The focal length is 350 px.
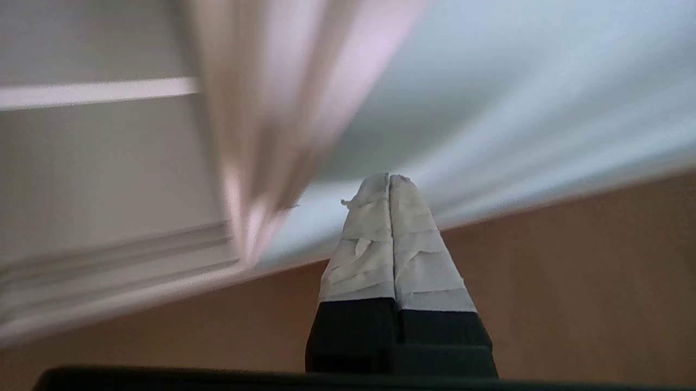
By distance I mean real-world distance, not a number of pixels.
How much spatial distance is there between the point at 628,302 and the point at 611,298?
0.06m

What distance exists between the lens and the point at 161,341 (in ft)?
1.99

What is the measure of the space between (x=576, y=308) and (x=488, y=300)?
25.8 cm

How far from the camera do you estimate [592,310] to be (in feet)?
2.91

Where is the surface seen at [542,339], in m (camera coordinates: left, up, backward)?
(-0.454, -0.331, -0.821)

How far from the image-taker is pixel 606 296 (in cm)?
91.4

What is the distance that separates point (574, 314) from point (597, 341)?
0.09 m

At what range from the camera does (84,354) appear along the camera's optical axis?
1.848 feet

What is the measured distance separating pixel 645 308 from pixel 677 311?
12.5cm

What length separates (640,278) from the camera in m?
0.97

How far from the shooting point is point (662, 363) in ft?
2.98

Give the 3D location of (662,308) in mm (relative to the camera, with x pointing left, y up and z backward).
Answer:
(-862, -303, -962)

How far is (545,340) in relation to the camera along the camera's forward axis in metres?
0.82

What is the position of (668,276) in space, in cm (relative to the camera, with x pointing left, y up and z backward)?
(-91.8, -22.2, -100.4)

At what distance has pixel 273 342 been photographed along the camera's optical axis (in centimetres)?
64.1

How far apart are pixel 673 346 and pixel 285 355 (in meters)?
1.04

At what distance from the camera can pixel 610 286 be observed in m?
0.93

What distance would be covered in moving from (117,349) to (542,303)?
90.1 centimetres
